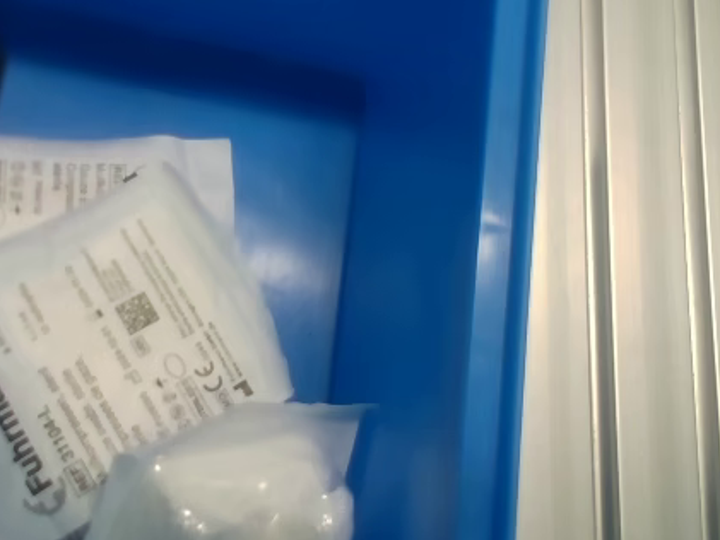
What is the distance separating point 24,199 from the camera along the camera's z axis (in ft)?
0.94

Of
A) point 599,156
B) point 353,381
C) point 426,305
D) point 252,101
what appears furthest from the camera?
point 599,156

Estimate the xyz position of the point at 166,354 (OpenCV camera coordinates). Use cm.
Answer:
(-4.8, 2.1, 26.0)

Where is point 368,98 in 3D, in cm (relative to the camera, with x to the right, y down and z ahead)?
(0.3, -5.9, 35.3)

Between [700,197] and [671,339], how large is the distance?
58mm

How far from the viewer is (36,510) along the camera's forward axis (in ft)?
0.81

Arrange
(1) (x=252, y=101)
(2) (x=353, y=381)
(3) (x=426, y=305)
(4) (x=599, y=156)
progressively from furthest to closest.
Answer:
(4) (x=599, y=156)
(1) (x=252, y=101)
(2) (x=353, y=381)
(3) (x=426, y=305)

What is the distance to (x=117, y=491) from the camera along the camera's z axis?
238 millimetres

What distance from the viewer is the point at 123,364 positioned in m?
0.26

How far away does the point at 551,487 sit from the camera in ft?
1.15

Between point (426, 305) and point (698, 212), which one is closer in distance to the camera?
point (426, 305)

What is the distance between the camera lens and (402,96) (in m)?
0.31

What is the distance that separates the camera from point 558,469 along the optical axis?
0.35 m

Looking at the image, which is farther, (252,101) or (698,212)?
(698,212)

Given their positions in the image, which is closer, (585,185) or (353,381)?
(353,381)

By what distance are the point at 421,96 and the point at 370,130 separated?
56 mm

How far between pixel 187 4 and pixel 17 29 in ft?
0.18

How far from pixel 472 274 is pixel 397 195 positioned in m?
0.07

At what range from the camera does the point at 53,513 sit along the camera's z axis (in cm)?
24.8

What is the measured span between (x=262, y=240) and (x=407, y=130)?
0.07m

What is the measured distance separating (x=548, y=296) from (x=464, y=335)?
150 mm

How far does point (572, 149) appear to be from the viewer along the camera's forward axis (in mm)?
381

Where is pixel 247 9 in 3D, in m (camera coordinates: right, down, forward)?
(-0.034, -0.080, 0.315)
